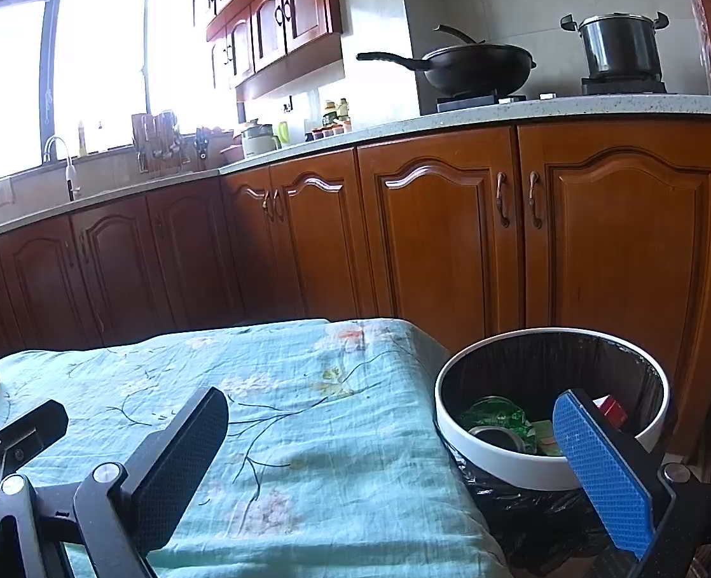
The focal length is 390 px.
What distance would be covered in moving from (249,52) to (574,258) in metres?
1.77

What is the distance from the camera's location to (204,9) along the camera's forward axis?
1.67 meters

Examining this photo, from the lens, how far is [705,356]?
506 millimetres

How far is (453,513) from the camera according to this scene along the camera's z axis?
208 mm

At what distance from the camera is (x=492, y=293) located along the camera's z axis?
82.9 centimetres

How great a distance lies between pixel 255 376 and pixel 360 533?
0.833ft

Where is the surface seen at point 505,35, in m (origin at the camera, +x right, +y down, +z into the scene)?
(0.490, -0.850, 1.046)

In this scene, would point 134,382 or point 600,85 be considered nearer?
point 134,382

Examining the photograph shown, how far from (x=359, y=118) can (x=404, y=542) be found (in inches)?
53.77

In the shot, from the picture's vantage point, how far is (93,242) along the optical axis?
1.30m

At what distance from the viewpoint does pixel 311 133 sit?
64.52 inches

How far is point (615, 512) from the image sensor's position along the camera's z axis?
0.204ft

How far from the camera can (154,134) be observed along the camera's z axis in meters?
1.67

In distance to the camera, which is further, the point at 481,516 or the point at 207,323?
the point at 207,323

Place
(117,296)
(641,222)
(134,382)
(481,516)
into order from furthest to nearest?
1. (117,296)
2. (641,222)
3. (134,382)
4. (481,516)

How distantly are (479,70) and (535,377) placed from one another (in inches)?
31.88

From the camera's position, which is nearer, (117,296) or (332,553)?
(332,553)

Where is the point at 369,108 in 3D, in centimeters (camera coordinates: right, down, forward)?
(4.2, -63.3, 127.8)

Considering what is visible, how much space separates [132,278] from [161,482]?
1613 millimetres

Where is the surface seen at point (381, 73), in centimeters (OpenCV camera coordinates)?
(7.7, -73.0, 118.9)

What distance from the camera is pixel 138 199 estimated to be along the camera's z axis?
1.40 metres

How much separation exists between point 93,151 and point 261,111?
3.397 feet

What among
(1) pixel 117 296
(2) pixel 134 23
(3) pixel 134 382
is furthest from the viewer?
(2) pixel 134 23
